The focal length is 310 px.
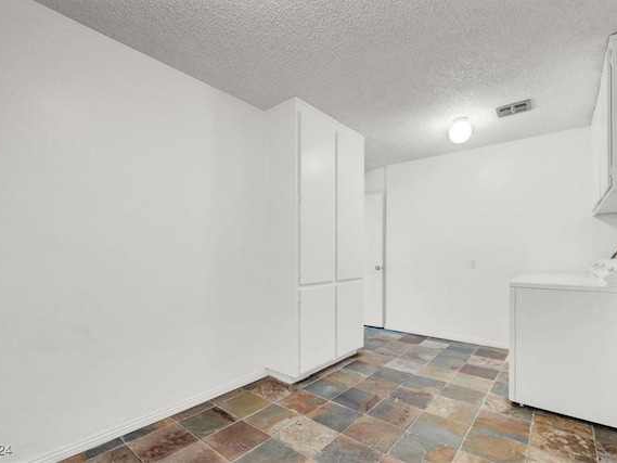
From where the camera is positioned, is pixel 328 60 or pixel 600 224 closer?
pixel 328 60

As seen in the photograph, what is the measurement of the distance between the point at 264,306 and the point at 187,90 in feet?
6.82

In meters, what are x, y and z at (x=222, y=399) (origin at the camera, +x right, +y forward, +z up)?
(-0.73, 2.61, -1.43)

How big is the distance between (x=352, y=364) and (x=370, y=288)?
1.84 metres

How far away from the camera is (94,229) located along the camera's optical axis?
198 centimetres

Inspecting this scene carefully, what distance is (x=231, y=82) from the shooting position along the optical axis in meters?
2.66

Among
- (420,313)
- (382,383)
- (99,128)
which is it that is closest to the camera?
(99,128)

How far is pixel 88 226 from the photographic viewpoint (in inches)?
77.0

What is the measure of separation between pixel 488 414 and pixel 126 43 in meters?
3.83

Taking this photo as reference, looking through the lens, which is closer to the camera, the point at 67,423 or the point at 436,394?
the point at 67,423

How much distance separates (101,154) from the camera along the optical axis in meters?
2.03

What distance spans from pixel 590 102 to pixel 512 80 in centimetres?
104

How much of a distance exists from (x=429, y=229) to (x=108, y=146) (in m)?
4.11

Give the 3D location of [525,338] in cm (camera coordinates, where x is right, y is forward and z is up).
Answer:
(174, 257, -86)

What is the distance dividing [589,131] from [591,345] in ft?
8.25

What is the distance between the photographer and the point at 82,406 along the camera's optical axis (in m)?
1.89

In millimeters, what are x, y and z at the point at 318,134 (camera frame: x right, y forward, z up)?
(95, 3174, 987)

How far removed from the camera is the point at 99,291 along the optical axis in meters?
1.99

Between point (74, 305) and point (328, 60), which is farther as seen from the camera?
point (328, 60)

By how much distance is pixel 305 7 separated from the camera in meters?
1.81

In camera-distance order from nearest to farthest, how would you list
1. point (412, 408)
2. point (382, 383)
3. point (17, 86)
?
1. point (17, 86)
2. point (412, 408)
3. point (382, 383)

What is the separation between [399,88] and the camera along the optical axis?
2.75 meters

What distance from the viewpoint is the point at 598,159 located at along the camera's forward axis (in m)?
2.85
